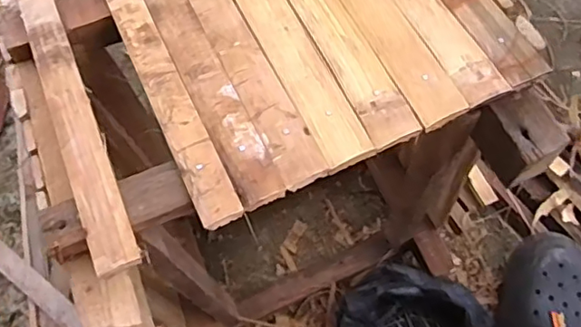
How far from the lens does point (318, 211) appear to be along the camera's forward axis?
89.8cm

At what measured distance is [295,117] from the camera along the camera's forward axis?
0.392 metres

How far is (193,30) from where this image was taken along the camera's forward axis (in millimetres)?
429

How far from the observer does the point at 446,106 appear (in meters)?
0.392

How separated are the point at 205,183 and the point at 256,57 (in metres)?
0.104

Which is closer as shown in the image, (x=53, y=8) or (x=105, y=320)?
(x=105, y=320)

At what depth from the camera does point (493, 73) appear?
39.9 cm

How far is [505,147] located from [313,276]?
467 mm

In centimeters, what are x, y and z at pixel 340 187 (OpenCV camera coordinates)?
(8.0, 3.5, 90.5)

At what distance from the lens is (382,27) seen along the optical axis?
42.0 cm

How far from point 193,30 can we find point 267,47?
6.1 cm

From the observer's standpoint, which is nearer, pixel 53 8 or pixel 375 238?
pixel 53 8

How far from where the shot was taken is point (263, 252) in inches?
34.74

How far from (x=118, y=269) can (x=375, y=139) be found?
0.608 feet

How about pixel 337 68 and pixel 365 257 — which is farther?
pixel 365 257

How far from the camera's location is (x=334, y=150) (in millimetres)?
382

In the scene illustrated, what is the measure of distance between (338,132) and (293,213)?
1.710ft

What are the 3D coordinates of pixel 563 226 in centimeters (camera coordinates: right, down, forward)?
(41.8, 9.5, 87.2)

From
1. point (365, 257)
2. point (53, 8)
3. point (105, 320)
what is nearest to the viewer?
point (105, 320)

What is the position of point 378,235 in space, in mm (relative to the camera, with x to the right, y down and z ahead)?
(133, 106, 866)

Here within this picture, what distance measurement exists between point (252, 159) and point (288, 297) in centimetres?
50.3

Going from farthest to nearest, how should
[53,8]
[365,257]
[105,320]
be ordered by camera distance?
1. [365,257]
2. [53,8]
3. [105,320]

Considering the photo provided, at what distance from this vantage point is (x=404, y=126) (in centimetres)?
38.7
